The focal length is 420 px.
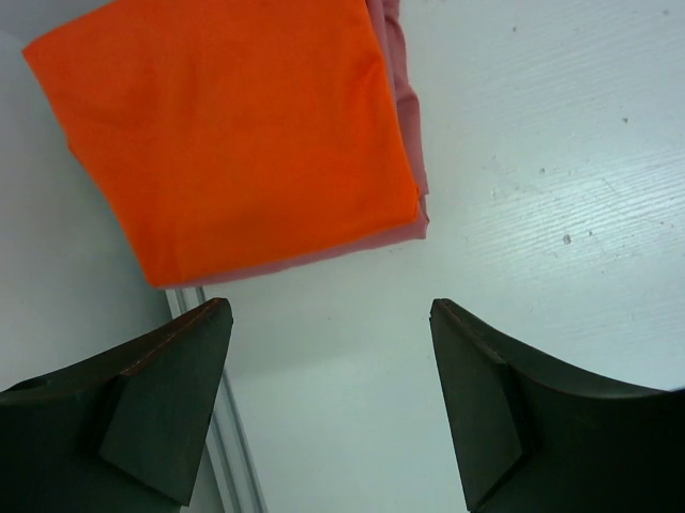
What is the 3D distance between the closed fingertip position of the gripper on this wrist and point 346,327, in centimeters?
21.1

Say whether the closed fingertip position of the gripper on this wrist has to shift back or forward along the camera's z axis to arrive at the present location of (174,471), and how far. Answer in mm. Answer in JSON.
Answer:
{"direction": "back", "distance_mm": 47}

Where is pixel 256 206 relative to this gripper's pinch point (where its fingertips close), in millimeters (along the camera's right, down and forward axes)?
(-59, -57, 154)

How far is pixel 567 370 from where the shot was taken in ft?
0.266

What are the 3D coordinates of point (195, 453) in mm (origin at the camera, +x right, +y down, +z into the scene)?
(-42, 54, 116)

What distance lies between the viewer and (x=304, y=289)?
0.361 meters

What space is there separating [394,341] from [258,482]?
0.606 ft

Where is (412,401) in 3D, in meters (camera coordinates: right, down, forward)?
(0.056, 0.117, 0.350)

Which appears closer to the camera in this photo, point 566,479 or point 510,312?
point 566,479

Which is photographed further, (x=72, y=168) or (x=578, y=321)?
(x=72, y=168)

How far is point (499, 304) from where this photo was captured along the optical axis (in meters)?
0.334

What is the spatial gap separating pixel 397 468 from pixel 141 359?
321 mm

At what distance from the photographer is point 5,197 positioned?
34.7 cm

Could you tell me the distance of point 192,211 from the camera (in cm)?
31.5

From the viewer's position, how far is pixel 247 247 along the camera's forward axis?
12.50 inches

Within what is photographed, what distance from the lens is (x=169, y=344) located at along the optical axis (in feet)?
0.331

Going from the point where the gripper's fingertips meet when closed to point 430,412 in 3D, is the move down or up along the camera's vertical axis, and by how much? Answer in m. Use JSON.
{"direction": "down", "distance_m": 0.109}

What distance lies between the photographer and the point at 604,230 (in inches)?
12.49

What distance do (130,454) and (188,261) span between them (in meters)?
0.263

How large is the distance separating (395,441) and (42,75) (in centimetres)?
39.5

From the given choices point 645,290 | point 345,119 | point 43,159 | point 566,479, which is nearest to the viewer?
point 566,479

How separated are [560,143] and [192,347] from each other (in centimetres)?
31.3

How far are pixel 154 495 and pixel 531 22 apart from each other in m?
0.376

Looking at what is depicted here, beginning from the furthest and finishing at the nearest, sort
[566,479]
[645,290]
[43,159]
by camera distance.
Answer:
[43,159], [645,290], [566,479]

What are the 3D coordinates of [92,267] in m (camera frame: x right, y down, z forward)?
(-0.251, 0.005, 0.412)

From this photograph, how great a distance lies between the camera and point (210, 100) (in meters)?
0.291

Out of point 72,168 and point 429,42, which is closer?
point 429,42
